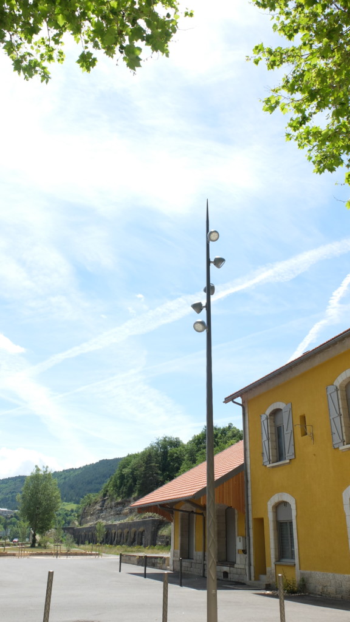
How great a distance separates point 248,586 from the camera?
14.1 m

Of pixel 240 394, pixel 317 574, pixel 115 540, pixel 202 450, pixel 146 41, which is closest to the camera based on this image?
pixel 146 41

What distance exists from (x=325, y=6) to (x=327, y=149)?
7.44 ft

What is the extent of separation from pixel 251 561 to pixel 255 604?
469cm

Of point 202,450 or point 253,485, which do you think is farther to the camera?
point 202,450

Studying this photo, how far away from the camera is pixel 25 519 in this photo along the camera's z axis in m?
54.6

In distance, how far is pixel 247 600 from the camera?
10961 mm

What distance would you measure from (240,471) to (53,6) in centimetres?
1448

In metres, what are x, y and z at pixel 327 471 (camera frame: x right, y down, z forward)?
(3.94, 4.15, 11.91)

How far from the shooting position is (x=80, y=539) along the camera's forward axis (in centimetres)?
7506

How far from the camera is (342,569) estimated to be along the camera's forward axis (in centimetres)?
1101

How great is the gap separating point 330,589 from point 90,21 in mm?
12937

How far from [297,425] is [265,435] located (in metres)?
1.64

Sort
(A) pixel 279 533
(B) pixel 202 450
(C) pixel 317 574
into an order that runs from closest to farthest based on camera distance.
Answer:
1. (C) pixel 317 574
2. (A) pixel 279 533
3. (B) pixel 202 450

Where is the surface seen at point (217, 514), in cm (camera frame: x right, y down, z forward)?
(155, 748, 1694)

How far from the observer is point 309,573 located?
1205 cm

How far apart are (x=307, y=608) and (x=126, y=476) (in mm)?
74093

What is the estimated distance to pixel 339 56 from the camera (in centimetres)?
782

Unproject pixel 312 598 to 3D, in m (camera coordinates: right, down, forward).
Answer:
(3.37, 7.06, 11.34)

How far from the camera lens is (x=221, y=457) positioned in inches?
802

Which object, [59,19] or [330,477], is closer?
[59,19]

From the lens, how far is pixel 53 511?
55812 millimetres

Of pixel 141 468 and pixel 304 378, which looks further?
pixel 141 468
